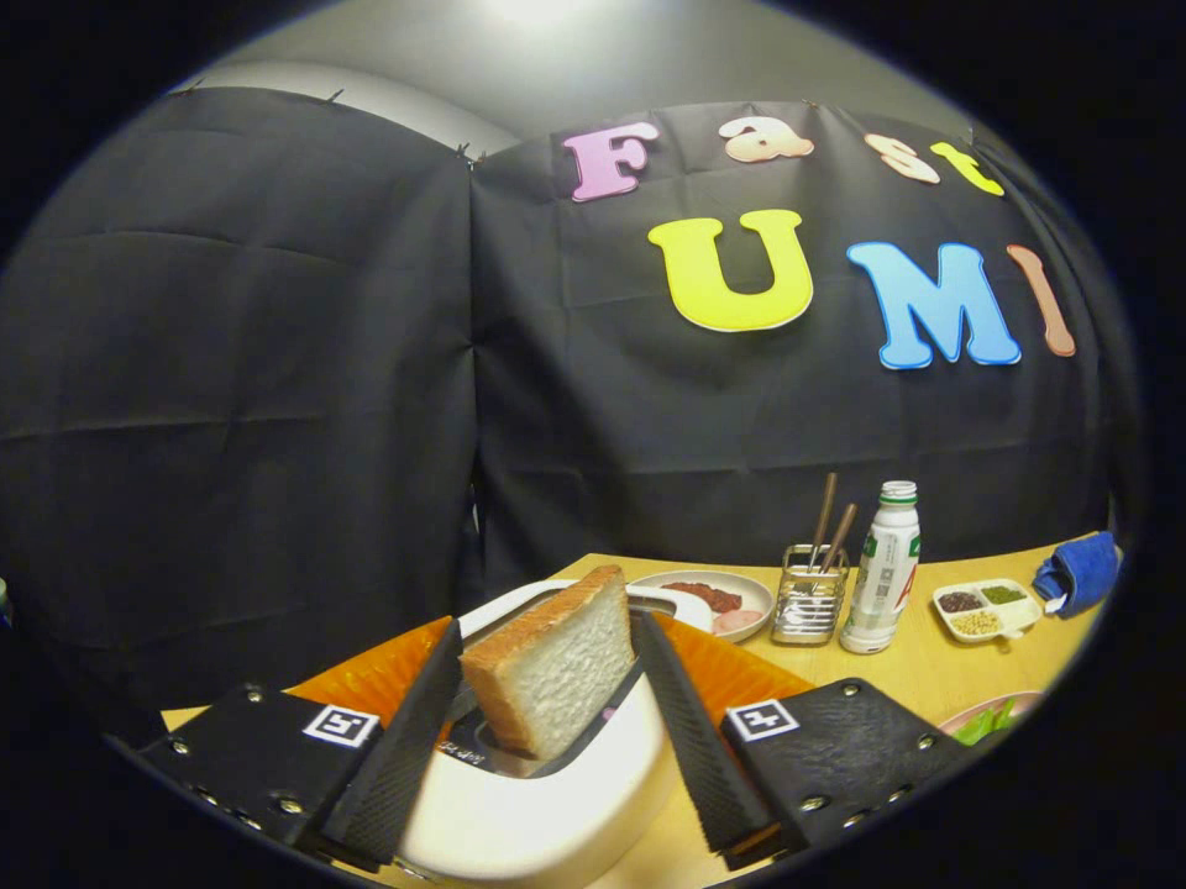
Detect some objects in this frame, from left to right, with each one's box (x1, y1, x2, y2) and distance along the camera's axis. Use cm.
plate of meat: [631, 570, 775, 643], 43.6 cm
white divided dish: [633, 569, 775, 643], 45.3 cm
yellow letter U: [647, 209, 813, 332], 67.7 cm

